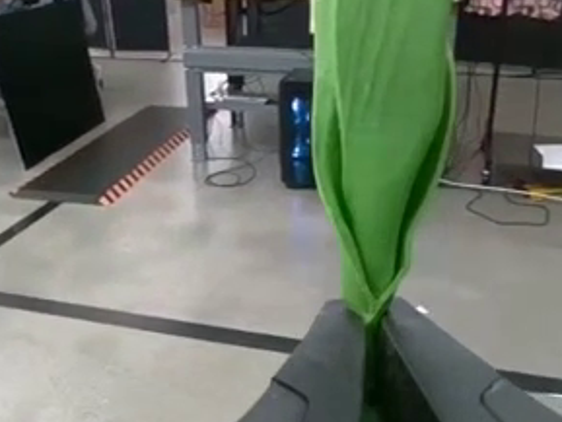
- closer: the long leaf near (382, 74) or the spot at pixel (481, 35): the long leaf near (382, 74)
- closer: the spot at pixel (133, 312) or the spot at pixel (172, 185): the spot at pixel (133, 312)
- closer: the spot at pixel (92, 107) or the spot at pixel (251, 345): the spot at pixel (251, 345)
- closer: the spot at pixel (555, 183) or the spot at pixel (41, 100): the spot at pixel (555, 183)
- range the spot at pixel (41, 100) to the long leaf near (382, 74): 3.37 metres
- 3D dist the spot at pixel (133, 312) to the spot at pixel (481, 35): 2.18 metres
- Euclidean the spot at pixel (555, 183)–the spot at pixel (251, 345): 1.61 metres
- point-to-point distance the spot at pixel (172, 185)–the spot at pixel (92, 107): 1.07 metres
